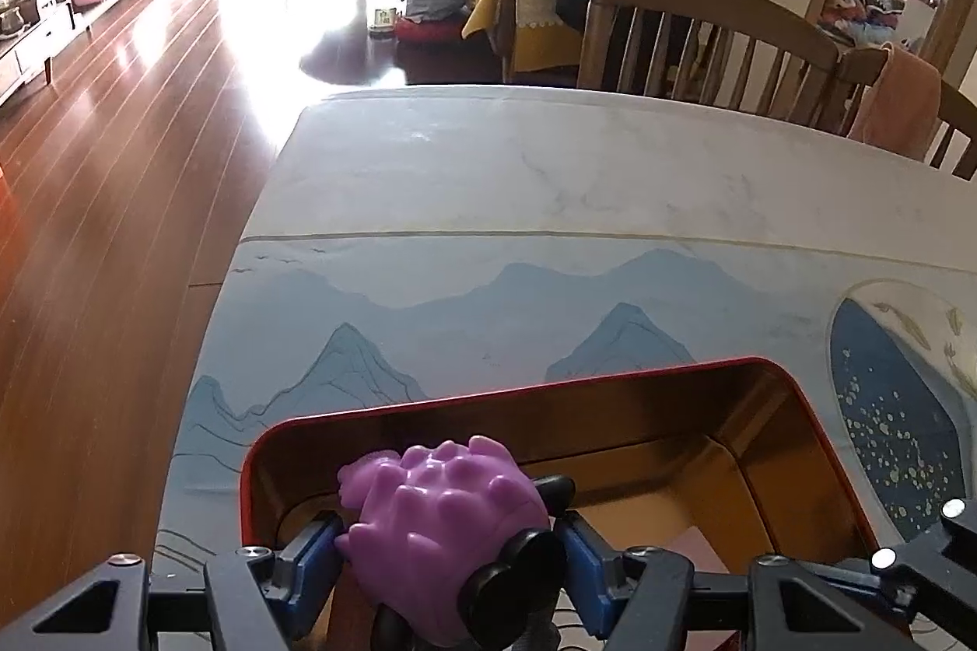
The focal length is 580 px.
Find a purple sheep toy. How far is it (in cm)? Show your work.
Position in the image: (452, 547)
Edges: (349, 565), (552, 532)
Span in pixels = sqrt((552 - 349)**2 + (565 - 532)**2) = 206 px
Actual span ~ 4.6 cm
Distance from the camera = focal length * actual span / span in pixels = 580 * 4.6 / 206 = 13.0 cm
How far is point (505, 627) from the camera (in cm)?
12.2
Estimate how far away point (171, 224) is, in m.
1.42
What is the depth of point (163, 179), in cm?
154.3
